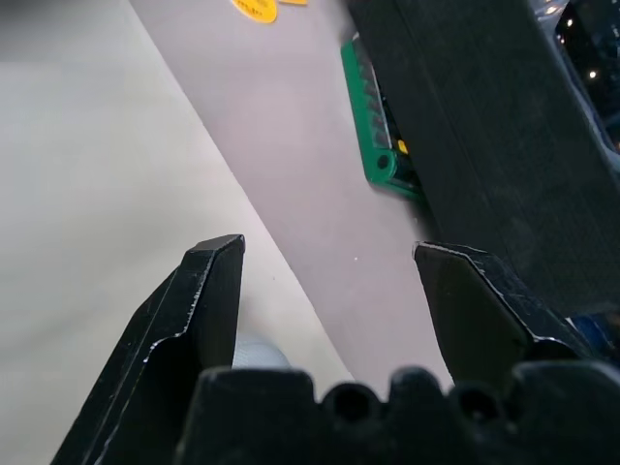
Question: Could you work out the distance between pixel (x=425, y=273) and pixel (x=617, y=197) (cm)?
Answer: ~13.4 centimeters

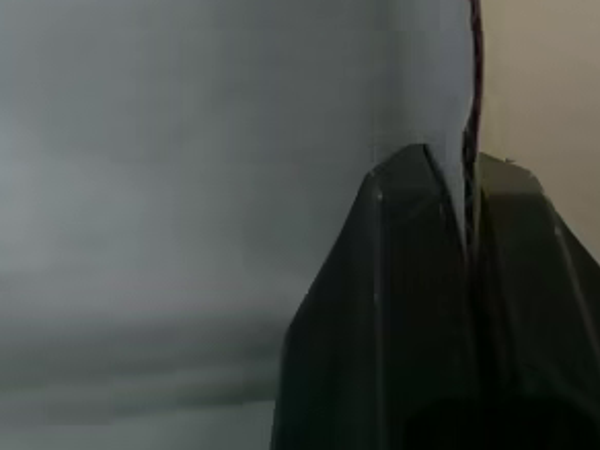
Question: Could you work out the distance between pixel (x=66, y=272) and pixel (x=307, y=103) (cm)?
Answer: ~3.4 centimeters

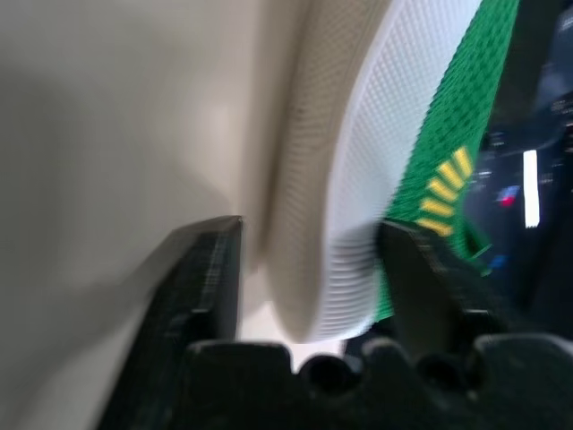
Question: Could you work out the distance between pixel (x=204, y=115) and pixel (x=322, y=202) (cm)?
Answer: ~3.8 centimeters

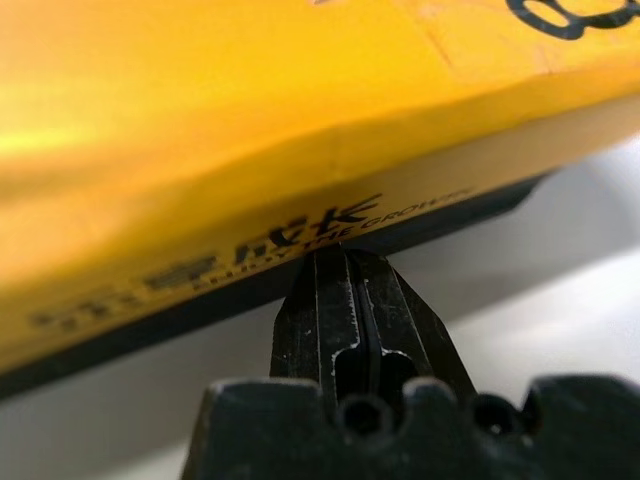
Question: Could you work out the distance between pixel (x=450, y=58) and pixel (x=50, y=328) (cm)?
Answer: ~9.3 centimeters

